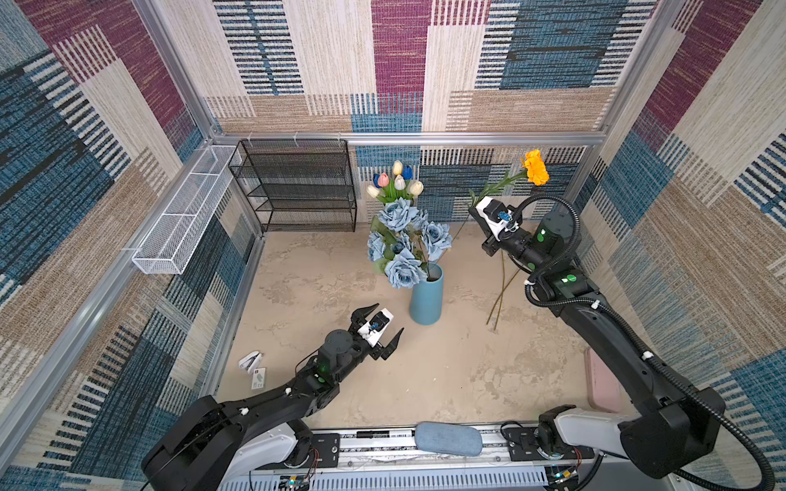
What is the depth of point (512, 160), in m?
1.08
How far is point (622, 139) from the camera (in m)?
0.92
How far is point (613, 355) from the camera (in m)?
0.47
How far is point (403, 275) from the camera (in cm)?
67.8
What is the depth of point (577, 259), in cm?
116.8
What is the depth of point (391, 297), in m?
1.02
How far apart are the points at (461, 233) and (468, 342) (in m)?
0.38
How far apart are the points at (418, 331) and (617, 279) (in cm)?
63.2
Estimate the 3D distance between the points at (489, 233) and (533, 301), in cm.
16.4
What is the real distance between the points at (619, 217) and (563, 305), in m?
0.59
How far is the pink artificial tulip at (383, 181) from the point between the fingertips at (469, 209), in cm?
33.3
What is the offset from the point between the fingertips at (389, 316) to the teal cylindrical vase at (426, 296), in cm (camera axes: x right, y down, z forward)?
10.0, -4.8, 4.3
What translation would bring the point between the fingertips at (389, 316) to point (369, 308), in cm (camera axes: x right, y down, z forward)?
-5.1, -2.8, -3.1
